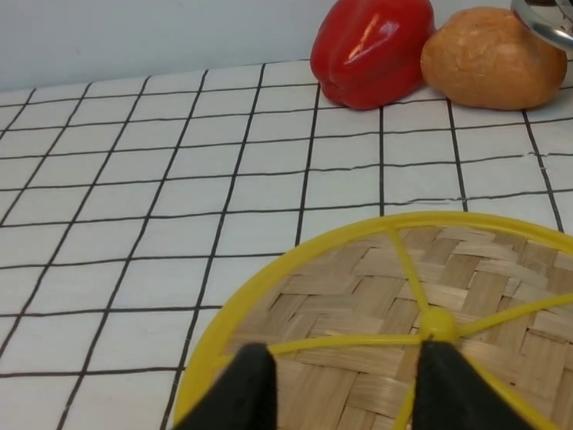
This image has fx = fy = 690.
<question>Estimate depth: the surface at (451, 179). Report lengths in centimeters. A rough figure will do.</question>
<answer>About 39 centimeters</answer>
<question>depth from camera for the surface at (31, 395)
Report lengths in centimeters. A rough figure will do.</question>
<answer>About 32 centimeters</answer>
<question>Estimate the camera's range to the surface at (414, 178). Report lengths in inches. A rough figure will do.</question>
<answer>About 16 inches</answer>
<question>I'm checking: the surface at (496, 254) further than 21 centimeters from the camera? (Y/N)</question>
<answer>Y</answer>
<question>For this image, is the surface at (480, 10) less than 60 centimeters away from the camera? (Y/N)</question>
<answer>Y</answer>
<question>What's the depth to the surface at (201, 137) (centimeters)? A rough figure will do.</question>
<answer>About 48 centimeters</answer>
